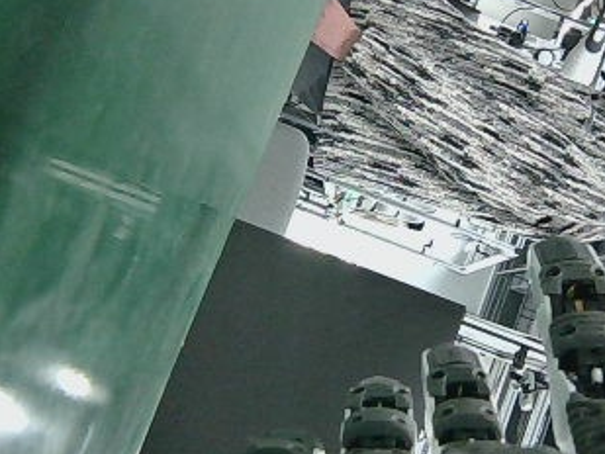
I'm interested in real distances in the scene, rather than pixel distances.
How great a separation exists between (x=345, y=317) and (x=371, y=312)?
0.020 metres

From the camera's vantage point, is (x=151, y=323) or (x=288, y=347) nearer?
(x=151, y=323)

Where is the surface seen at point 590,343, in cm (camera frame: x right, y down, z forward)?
(6.2, 2.5, 19.2)

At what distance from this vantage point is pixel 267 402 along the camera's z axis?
0.683 meters

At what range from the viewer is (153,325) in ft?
0.851

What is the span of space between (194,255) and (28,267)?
14.1 cm

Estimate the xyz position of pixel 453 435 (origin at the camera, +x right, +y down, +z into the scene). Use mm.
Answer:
(38, 52, 224)

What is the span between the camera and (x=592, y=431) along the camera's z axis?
0.165 meters

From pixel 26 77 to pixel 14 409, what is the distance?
0.074 metres

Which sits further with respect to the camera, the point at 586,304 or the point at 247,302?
the point at 247,302

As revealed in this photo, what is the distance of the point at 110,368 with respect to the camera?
0.228m

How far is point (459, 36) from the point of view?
154.2 centimetres

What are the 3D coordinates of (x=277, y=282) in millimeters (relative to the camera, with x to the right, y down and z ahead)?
(-19, 42, 692)

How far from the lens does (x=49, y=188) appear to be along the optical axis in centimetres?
13.7

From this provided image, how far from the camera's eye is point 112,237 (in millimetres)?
179

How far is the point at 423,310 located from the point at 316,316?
0.265 ft

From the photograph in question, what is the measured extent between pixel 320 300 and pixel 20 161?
569mm

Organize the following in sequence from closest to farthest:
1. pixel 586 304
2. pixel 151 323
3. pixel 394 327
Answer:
pixel 586 304, pixel 151 323, pixel 394 327

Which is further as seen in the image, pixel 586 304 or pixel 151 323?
pixel 151 323

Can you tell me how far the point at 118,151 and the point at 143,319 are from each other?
0.088 meters

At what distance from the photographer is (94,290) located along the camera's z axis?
0.602ft

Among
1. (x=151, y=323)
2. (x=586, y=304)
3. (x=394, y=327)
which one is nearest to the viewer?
(x=586, y=304)

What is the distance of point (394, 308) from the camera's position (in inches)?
26.56
